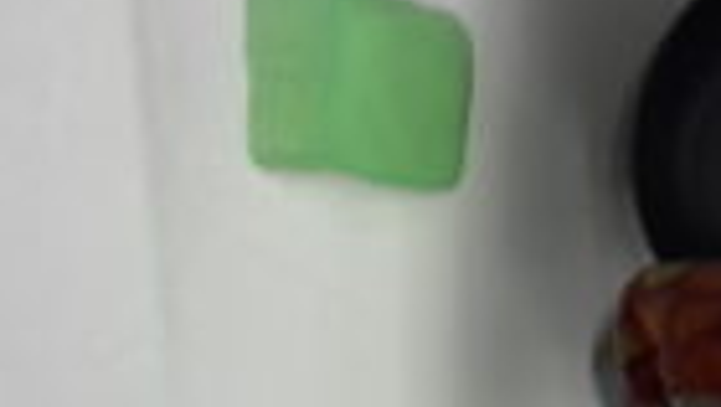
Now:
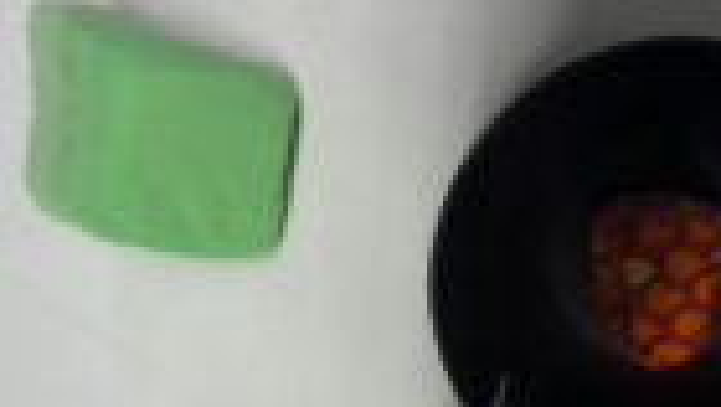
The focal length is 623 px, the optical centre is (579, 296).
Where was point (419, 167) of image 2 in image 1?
[576, 95]
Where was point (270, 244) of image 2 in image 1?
[454, 177]
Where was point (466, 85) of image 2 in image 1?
[612, 17]
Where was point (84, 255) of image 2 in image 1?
[291, 205]
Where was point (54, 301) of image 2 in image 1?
[265, 250]
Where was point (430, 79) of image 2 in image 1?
[581, 15]
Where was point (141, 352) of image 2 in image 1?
[342, 290]
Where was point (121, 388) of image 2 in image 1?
[325, 325]
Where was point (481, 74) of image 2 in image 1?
[625, 6]
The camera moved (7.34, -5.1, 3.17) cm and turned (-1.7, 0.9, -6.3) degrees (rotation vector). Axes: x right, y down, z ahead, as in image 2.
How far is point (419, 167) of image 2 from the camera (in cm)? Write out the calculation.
Same point in image 1: (576, 95)
Lens distortion: small
With the camera's turn undone = (576, 95) rotated by (1.7, -0.9, 6.3) degrees = (589, 75)
Parallax in x = 589 − 419 = 170 px
Pixels from centre = 589 − 579 = 10 px
Depth = (focal length × move right − pixels from centre × move ahead) ÷ parallax = (623 × 7.34 − 10 × 3.17) ÷ 170 = (4572.82 − 31.7) ÷ 170 = 4541.12 ÷ 170 = 26.7 cm
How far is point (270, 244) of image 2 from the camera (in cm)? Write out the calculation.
Same point in image 1: (454, 177)
Lens distortion: small
With the camera's turn undone = (454, 177) rotated by (1.7, -0.9, 6.3) degrees = (458, 144)
Parallax in x = 458 − 270 = 188 px
Pixels from centre = 458 − 579 = -121 px
Depth = (focal length × move right − pixels from centre × move ahead) ÷ parallax = (623 × 7.34 − (-121) × 3.17) ÷ 188 = (4572.82 − (-383.57)) ÷ 188 = 4956.39 ÷ 188 = 26.4 cm
